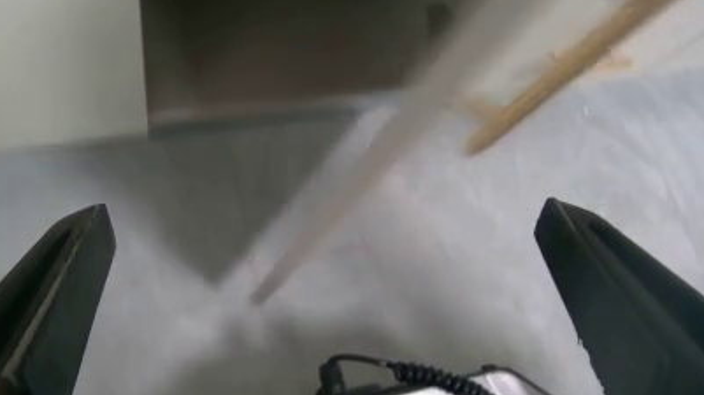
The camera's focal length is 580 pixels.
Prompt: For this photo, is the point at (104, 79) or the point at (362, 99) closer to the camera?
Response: The point at (104, 79).

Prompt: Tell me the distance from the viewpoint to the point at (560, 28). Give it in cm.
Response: 77.0 cm.

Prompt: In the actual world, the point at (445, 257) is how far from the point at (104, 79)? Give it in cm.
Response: 54.4 cm.

